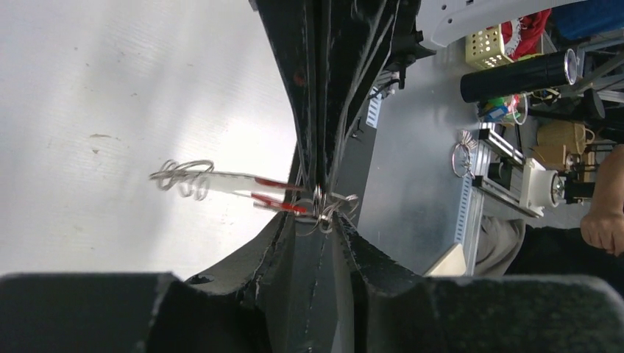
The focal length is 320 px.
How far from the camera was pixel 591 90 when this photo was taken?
93.45 inches

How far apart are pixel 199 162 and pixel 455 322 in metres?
0.379

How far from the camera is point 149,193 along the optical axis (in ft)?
1.148

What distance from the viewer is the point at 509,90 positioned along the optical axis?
691mm

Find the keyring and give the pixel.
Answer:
[184, 173]

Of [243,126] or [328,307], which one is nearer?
[243,126]

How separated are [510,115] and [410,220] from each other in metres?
0.369

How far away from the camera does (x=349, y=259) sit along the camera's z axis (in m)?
0.089

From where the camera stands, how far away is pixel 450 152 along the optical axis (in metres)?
0.733

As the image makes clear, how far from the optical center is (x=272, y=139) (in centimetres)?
44.5

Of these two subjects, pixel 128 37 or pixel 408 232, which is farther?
pixel 408 232

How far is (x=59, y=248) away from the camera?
0.302 meters

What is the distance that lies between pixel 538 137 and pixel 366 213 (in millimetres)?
3401

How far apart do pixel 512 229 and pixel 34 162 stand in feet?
3.609

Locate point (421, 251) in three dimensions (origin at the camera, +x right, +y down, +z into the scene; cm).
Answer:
(22.0, 15.0, 66.7)

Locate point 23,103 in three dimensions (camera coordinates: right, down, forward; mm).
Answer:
(-265, -69, 286)

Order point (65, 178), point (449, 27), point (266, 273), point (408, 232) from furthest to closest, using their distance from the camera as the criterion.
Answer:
point (408, 232) > point (449, 27) > point (65, 178) > point (266, 273)

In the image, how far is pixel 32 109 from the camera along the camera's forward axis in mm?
290
